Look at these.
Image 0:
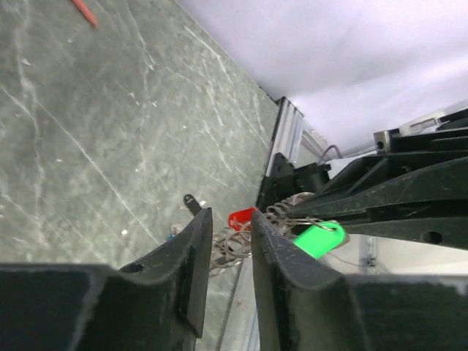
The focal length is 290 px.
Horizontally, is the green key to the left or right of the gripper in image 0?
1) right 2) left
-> 1
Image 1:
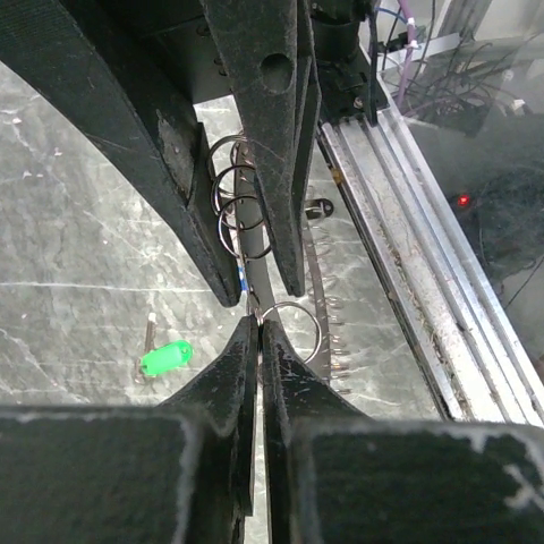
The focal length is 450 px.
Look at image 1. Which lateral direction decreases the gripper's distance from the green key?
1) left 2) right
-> 1
